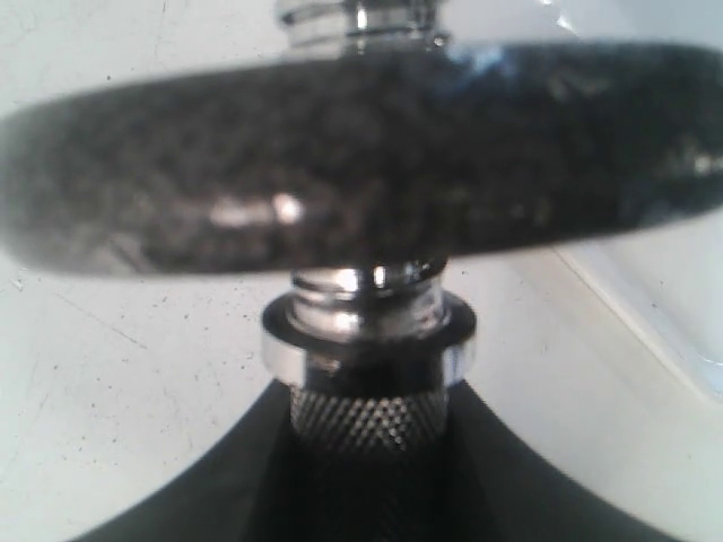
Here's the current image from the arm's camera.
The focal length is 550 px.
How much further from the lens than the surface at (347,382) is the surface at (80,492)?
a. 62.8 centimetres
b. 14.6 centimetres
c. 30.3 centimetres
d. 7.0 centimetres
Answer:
d
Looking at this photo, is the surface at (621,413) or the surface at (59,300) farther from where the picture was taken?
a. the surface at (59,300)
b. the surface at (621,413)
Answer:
b
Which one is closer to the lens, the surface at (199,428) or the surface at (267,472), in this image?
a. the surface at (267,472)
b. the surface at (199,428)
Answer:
a
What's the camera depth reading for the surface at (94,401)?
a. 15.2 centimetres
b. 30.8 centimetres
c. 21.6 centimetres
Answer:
a
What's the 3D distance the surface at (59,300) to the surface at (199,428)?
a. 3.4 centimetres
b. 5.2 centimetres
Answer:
b
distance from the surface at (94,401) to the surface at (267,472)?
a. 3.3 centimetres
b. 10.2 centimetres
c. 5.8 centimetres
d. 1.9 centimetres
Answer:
b
